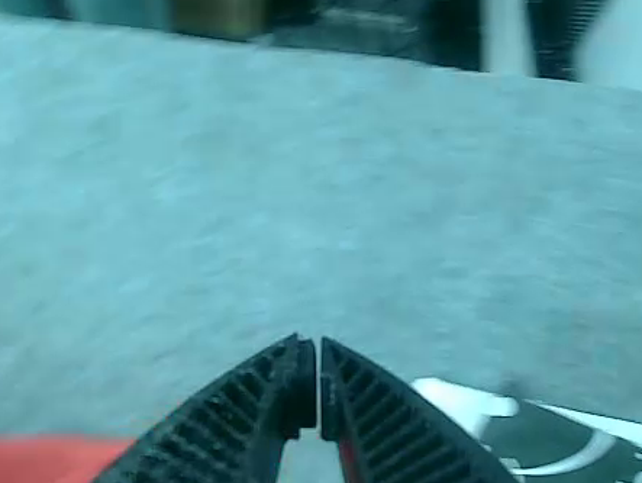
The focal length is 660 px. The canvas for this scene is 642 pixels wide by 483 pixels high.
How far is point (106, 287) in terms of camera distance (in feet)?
1.138

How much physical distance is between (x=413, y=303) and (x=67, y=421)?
0.594 feet

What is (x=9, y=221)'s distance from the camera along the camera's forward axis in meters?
0.362

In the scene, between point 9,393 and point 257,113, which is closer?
point 9,393

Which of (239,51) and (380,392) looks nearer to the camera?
(380,392)

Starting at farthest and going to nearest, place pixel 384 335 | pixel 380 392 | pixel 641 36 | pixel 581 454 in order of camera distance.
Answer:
pixel 641 36
pixel 384 335
pixel 581 454
pixel 380 392

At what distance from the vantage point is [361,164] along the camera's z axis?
386 millimetres

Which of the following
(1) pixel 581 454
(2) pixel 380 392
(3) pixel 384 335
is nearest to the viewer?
(2) pixel 380 392

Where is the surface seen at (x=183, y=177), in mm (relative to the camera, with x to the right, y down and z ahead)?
(-77, -36, 378)

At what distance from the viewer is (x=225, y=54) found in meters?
0.415

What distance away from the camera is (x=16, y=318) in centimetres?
33.8

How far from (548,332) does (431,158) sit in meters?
0.122

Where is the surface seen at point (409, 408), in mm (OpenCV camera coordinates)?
(15, 28, 110)

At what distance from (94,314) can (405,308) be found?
0.525 feet

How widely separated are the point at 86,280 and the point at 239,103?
5.36 inches

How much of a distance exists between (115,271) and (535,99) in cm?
27.3

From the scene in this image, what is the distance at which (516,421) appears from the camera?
30.0 cm

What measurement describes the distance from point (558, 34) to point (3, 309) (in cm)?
113.3

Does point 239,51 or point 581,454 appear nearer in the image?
point 581,454

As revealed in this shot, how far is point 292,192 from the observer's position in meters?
0.376

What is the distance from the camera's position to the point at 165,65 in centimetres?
41.0

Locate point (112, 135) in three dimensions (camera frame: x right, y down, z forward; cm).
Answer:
(-11.9, -6.0, 38.7)

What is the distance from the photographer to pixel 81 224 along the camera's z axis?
0.362 m
